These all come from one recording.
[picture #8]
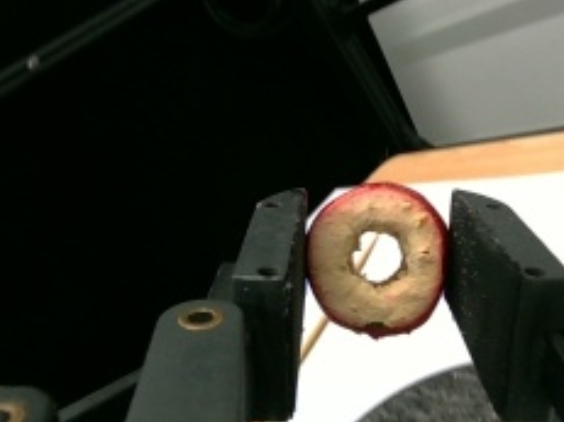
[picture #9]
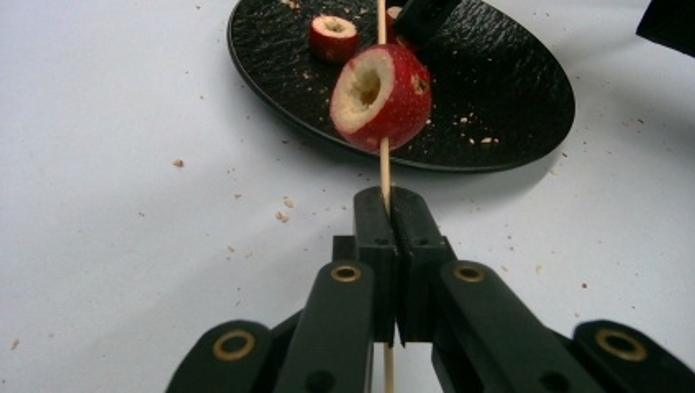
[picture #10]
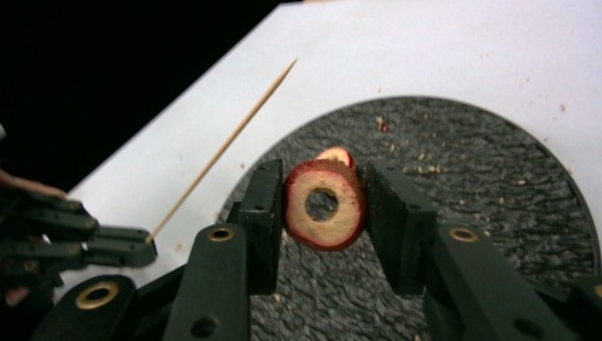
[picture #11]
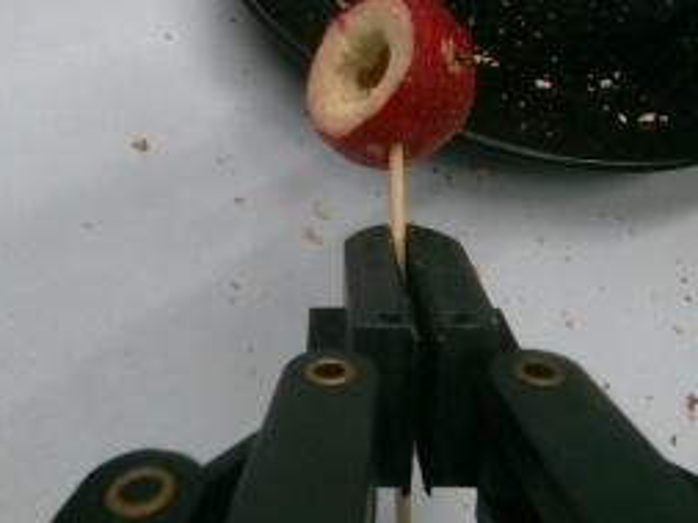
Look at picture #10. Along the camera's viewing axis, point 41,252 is 19.6 centimetres out.
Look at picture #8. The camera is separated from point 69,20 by 133.4 centimetres.
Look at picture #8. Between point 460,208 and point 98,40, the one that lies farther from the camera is point 98,40.
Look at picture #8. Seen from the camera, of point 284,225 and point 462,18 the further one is point 462,18.
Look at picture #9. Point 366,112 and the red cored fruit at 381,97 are 0.6 centimetres apart.
